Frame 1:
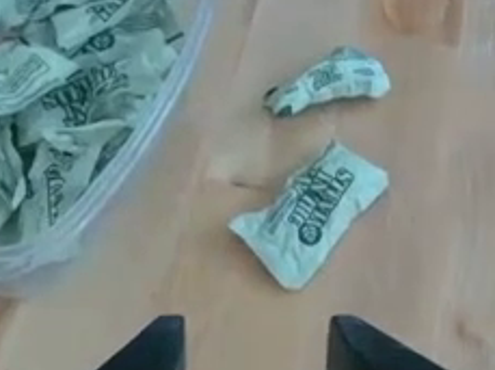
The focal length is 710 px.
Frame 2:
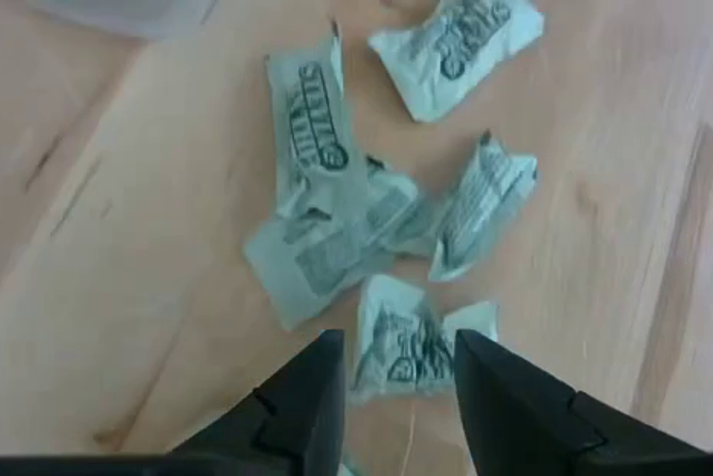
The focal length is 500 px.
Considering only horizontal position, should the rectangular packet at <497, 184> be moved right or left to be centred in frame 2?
Left.
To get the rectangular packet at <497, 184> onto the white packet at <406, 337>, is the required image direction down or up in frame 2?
Down.
